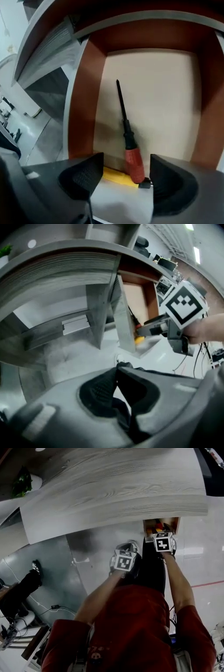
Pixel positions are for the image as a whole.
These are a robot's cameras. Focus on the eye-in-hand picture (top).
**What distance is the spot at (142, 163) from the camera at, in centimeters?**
~10.2 cm

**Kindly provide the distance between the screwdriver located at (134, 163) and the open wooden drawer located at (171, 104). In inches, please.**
~4.1 in

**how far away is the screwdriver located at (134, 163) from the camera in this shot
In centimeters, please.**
~10.0 cm

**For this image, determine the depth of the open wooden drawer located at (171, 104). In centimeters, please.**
~9.7 cm

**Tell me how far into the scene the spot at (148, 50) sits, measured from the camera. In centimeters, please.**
~11.1 cm

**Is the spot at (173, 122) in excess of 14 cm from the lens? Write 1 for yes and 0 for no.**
0

